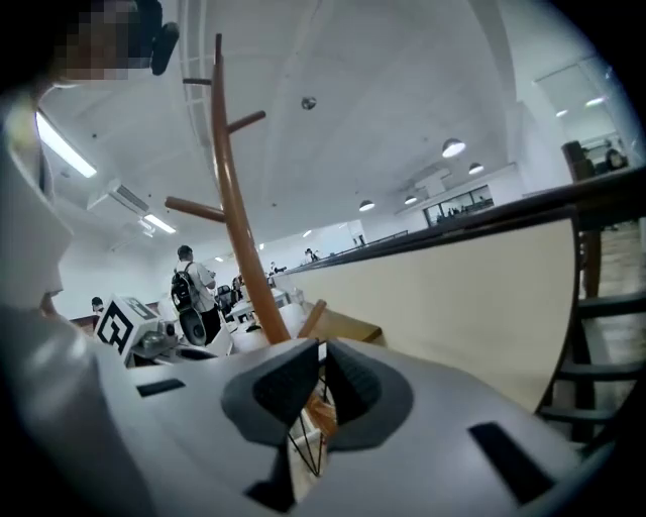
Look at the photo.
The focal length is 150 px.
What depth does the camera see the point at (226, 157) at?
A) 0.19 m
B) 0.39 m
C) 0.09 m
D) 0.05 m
A
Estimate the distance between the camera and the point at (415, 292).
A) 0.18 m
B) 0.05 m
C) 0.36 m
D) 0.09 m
C
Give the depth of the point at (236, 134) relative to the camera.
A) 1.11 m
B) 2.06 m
B
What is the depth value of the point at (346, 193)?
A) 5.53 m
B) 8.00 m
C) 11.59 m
A
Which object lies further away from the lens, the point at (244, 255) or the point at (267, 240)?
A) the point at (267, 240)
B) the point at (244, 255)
A
